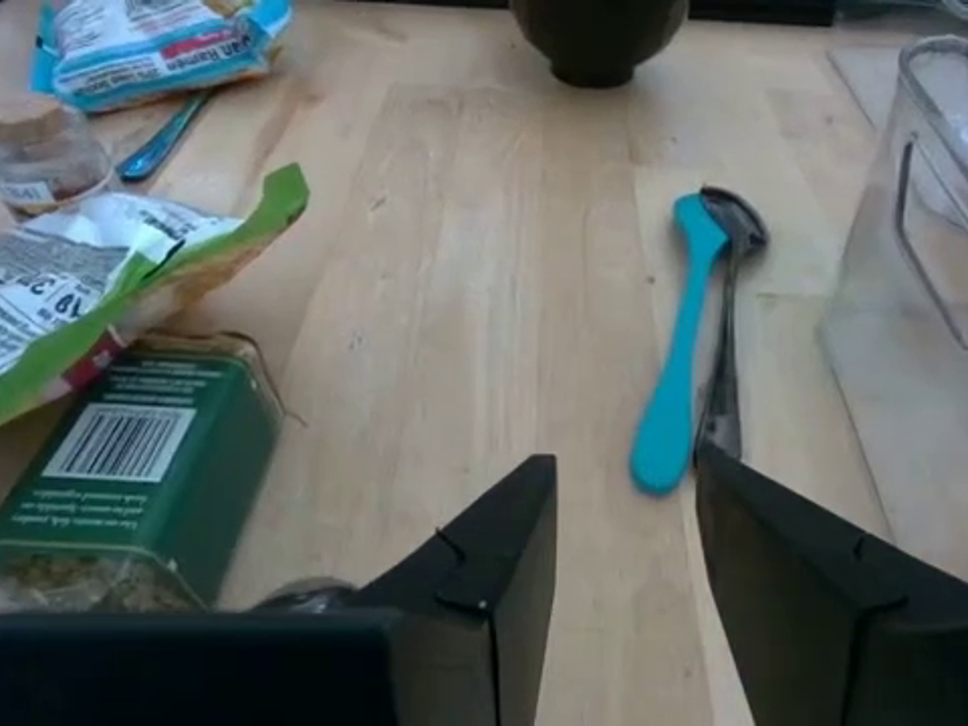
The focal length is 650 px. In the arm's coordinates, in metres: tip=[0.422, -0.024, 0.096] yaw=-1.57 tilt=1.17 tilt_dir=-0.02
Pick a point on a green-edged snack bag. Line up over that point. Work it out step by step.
Green-edged snack bag: pixel (49, 293)
Where the gripper would land: (586, 687)
Offset right in the picture: about -0.140 m
Offset up in the picture: about 0.065 m
Picture right, in the arm's axes = (cos(yaw), sin(yaw)) = (cos(-1.57), sin(-1.57)) = (0.001, -1.000)
Picture up, in the arm's axes = (-sin(yaw), cos(yaw)) = (1.000, 0.001)
Move = offset right * picture right + offset up * picture up = -0.140 * (0.001, -1.000) + 0.065 * (1.000, 0.001) = (0.065, 0.140) m
New position = tip + move = (0.422, -0.024) + (0.065, 0.140) = (0.487, 0.116) m
Distance to move = sqrt(0.065^2 + 0.140^2) = 0.154 m
Lined up before the move (within 0.02 m)? 0.154 >= 0.02, so no
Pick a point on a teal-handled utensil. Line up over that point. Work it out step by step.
Teal-handled utensil: pixel (664, 436)
Where the gripper would land: (586, 687)
Offset right in the picture: about 0.028 m
Offset up in the picture: about 0.079 m
Picture right, in the arm's axes = (cos(yaw), sin(yaw)) = (cos(-1.57), sin(-1.57)) = (0.001, -1.000)
Picture up, in the arm's axes = (-sin(yaw), cos(yaw)) = (1.000, 0.001)
Move = offset right * picture right + offset up * picture up = 0.028 * (0.001, -1.000) + 0.079 * (1.000, 0.001) = (0.079, -0.028) m
New position = tip + move = (0.422, -0.024) + (0.079, -0.028) = (0.501, -0.052) m
Distance to move = sqrt(0.079^2 + (-0.028)^2) = 0.084 m
Lined up before the move (within 0.02 m)? 0.084 >= 0.02, so no
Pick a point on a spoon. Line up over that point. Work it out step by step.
Spoon: pixel (731, 210)
Where the gripper would land: (586, 687)
Offset right in the picture: about 0.072 m
Offset up in the picture: about 0.208 m
Picture right, in the arm's axes = (cos(yaw), sin(yaw)) = (cos(-1.57), sin(-1.57)) = (0.001, -1.000)
Picture up, in the arm's axes = (-sin(yaw), cos(yaw)) = (1.000, 0.001)
Move = offset right * picture right + offset up * picture up = 0.072 * (0.001, -1.000) + 0.208 * (1.000, 0.001) = (0.208, -0.072) m
New position = tip + move = (0.422, -0.024) + (0.208, -0.072) = (0.630, -0.096) m
Distance to move = sqrt(0.208^2 + (-0.072)^2) = 0.220 m
Lined up before the move (within 0.02 m)? 0.220 >= 0.02, so no
